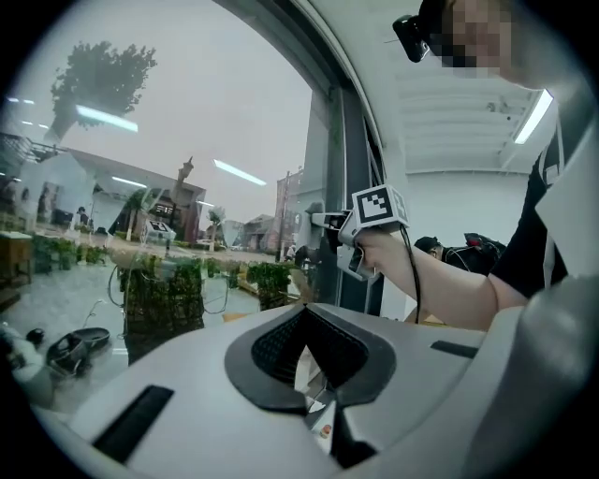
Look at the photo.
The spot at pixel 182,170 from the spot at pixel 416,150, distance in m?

The straight-line distance between the spot at pixel 182,170 and the spot at pixel 416,150 is 2.716 m.

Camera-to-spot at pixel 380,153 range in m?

The spot at pixel 380,153 sits 1.036 m from the camera.

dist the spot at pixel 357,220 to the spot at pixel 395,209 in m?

The spot at pixel 357,220 and the spot at pixel 395,209 sit about 0.061 m from each other.

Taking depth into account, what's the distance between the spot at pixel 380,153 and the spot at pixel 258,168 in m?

Measured in 3D, the distance from the spot at pixel 380,153 to the spot at pixel 258,168 is 1.112 m.

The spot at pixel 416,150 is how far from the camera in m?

In this image, the depth of the spot at pixel 416,150 is roughly 1.600 m.

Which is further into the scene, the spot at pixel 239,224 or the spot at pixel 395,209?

Between the spot at pixel 395,209 and the spot at pixel 239,224, the one that lies farther from the camera is the spot at pixel 239,224.

